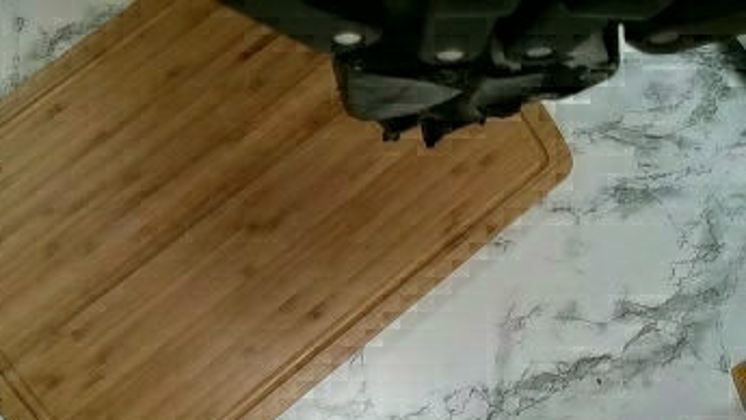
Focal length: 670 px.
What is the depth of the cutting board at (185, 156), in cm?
47.8
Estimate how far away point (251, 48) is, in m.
0.479
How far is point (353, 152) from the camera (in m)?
0.464
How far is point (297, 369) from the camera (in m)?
0.440
